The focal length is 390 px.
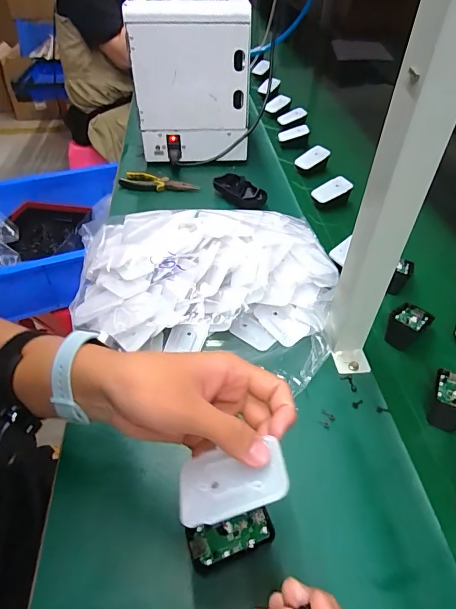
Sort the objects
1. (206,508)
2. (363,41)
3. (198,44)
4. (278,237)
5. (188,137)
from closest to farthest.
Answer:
(206,508), (278,237), (198,44), (188,137), (363,41)

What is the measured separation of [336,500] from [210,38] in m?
0.724

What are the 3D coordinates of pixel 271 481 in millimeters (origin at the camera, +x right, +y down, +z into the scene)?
(26, 106, 236)

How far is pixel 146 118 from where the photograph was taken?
2.517ft

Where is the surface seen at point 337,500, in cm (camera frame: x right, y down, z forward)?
(10.2, 18.1, 36.3)

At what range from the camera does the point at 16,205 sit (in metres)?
1.023

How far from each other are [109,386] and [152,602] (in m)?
0.211

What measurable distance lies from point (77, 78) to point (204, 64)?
83.9cm

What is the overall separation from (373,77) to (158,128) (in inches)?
49.87

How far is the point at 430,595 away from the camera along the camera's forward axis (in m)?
0.312

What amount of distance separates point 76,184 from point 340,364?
89.7 centimetres

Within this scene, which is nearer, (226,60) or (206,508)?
(206,508)

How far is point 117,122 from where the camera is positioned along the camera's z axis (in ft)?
4.482

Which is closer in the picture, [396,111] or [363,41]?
[396,111]

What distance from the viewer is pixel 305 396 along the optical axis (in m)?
0.440

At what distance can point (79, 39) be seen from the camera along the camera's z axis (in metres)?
1.264

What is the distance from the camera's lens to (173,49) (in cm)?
68.8

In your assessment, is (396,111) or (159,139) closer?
(396,111)

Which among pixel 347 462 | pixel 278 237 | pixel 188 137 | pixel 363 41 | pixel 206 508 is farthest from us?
pixel 363 41

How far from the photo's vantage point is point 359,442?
40.4 centimetres

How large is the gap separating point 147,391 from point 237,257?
312mm

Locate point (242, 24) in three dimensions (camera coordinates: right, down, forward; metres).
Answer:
(0.025, -0.471, 0.661)

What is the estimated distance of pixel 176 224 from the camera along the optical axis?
54.9 centimetres
